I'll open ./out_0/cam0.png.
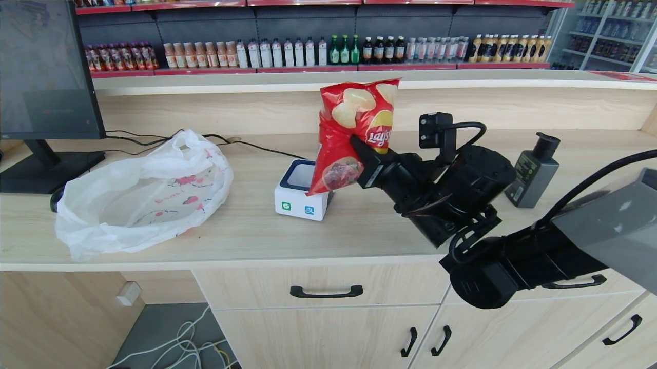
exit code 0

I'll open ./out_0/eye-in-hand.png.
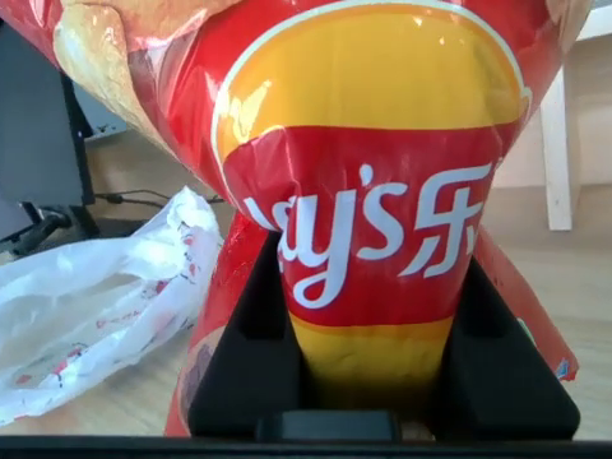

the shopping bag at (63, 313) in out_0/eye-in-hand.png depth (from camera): 491 mm
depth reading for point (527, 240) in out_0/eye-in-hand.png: 366 mm
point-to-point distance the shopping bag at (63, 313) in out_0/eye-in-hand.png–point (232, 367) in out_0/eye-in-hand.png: 500 mm
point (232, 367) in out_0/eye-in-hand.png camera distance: 73 mm
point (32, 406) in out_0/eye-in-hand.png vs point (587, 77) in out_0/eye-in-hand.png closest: Point (32, 406) in out_0/eye-in-hand.png
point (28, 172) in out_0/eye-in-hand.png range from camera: 710 mm
